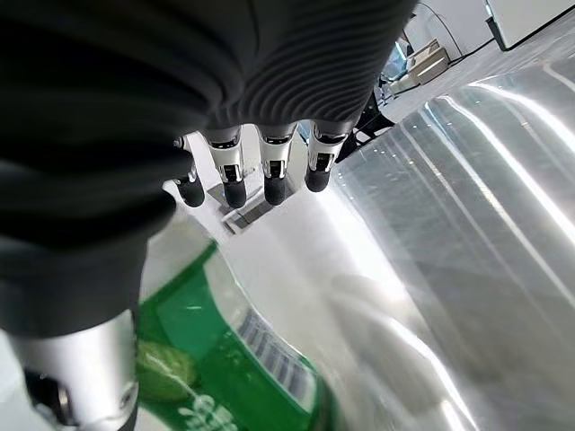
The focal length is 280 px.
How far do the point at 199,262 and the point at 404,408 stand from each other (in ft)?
0.32

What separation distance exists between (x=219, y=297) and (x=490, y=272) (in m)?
0.14

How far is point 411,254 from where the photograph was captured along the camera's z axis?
18.6 cm

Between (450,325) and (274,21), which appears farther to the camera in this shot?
(450,325)

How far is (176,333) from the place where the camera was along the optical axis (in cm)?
8.4

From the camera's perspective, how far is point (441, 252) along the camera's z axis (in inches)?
6.71

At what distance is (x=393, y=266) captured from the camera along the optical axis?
0.19m

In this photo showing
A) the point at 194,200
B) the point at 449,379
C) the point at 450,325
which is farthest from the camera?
the point at 194,200

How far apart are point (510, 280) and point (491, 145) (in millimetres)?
136

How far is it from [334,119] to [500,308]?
0.365ft

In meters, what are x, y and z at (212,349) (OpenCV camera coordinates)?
(-0.018, 0.035, 0.084)

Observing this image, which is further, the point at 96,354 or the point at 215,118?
the point at 215,118

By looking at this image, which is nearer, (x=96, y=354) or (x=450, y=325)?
(x=96, y=354)

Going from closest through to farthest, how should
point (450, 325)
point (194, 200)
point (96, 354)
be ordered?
1. point (96, 354)
2. point (450, 325)
3. point (194, 200)

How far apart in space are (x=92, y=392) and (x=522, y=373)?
0.451 feet

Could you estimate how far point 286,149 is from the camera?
5.27 inches

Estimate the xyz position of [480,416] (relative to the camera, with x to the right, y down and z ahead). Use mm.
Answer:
(74, 66, 101)

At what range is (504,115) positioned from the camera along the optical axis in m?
0.24

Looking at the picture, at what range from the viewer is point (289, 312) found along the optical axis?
0.702 feet

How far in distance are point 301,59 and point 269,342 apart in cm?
8.1

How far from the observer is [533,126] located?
0.20 meters

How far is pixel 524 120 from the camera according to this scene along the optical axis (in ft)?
0.71

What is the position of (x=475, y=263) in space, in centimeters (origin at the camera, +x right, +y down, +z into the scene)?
(10.6, 1.7, 15.0)
